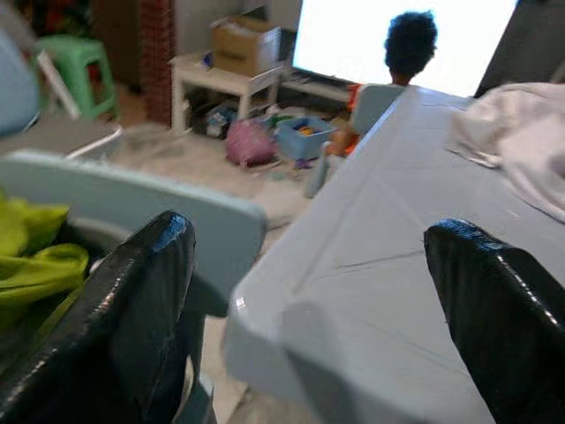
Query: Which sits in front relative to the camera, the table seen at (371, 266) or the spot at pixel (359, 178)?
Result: the table seen at (371, 266)
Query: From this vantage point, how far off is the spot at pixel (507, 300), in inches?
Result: about 3 in
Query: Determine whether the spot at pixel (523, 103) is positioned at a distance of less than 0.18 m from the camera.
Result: no
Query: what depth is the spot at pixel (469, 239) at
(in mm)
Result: about 84 mm
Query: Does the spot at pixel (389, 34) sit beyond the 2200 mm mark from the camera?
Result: no
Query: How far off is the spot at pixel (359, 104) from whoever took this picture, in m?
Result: about 1.21 m
